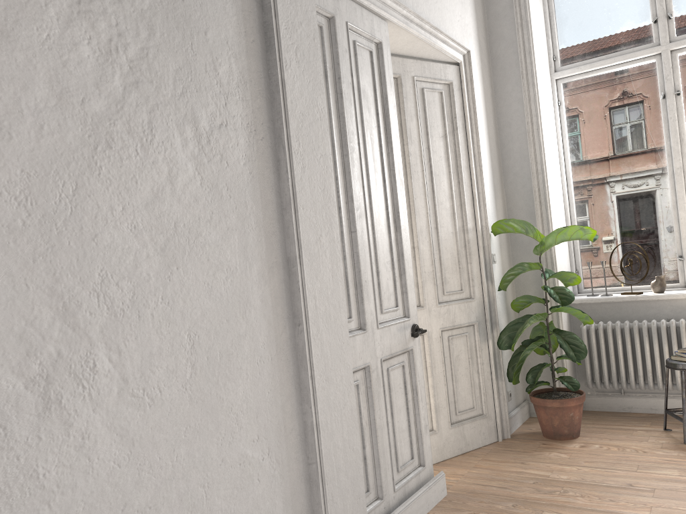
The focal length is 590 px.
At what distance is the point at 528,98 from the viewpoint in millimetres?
4833

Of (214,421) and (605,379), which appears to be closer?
(214,421)

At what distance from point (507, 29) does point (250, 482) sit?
4224 millimetres

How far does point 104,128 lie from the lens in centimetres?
181

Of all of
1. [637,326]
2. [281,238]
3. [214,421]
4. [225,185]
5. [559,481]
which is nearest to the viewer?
[214,421]

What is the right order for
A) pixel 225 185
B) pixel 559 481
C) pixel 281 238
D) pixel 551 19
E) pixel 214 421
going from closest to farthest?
1. pixel 214 421
2. pixel 225 185
3. pixel 281 238
4. pixel 559 481
5. pixel 551 19

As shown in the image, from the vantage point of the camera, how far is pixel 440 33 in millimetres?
4038

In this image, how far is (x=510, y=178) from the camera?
496 cm

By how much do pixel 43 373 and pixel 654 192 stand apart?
4735mm

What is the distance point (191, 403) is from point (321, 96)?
1565 millimetres

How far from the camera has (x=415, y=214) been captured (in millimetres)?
4078

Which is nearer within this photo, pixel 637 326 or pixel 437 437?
pixel 437 437

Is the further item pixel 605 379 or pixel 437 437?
pixel 605 379

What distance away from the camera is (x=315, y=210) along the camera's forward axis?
2696 mm

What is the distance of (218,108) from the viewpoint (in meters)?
2.23

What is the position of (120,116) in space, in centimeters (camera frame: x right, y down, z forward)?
(-70, -46, 186)

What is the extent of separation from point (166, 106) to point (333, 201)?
3.29ft

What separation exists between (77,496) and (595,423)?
4033 mm

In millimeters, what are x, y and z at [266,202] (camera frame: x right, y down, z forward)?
(-309, -243, 2413)

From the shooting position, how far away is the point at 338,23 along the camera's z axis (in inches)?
120

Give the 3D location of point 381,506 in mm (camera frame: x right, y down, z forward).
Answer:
(193, 1225, 2970)

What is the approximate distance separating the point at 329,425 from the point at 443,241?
6.51 feet

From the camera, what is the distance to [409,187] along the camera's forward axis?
13.4 feet
